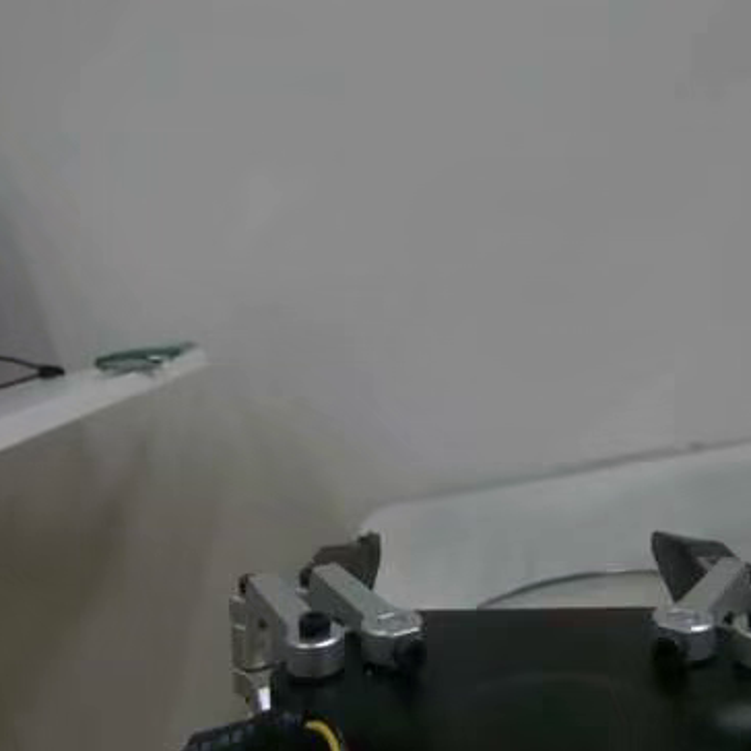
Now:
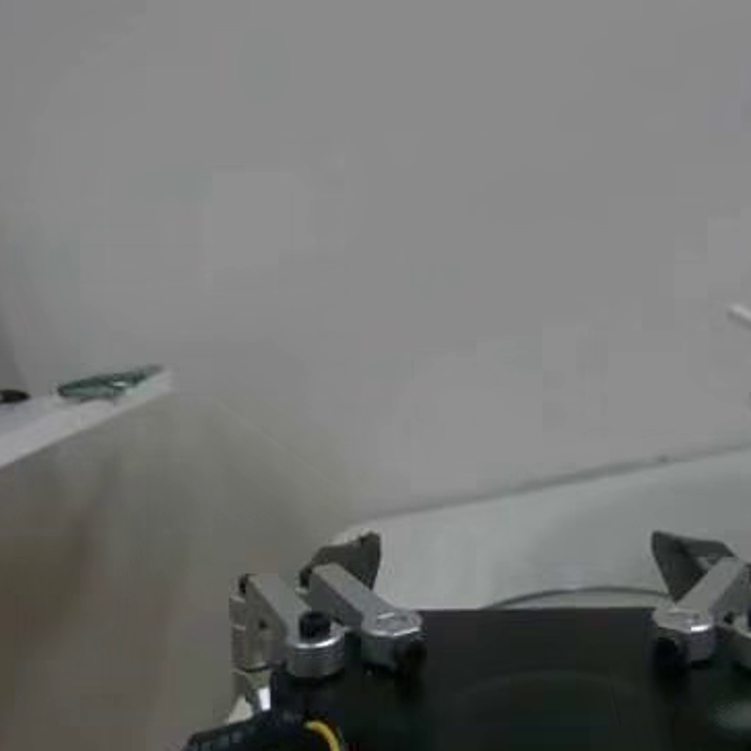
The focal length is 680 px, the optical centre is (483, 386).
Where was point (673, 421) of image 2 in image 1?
[709, 406]
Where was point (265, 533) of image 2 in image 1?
[294, 512]
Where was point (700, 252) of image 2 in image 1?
[741, 233]
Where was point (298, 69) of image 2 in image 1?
[334, 43]
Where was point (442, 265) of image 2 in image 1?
[476, 243]
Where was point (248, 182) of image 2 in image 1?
[283, 158]
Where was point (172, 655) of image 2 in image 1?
[201, 631]
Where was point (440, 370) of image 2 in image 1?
[473, 350]
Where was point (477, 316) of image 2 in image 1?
[511, 296]
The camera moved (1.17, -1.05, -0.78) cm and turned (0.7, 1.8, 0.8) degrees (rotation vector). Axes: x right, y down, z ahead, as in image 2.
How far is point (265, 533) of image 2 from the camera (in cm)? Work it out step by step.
Same point in image 1: (294, 512)
Lens distortion: small
Corrected for the turn = (294, 512) rotated by (-0.7, -1.8, -0.8) degrees = (272, 525)
Shift in y = 525 − 533 = -8 px, too small to triangulate
Estimated depth ≈ 74.5 cm
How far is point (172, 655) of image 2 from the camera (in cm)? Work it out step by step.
Same point in image 1: (201, 631)
Lens distortion: small
Corrected for the turn = (201, 631) rotated by (-0.7, -1.8, -0.8) degrees = (178, 648)
Shift in y = 648 − 655 = -7 px, too small to triangulate
Estimated depth ≈ 78.2 cm
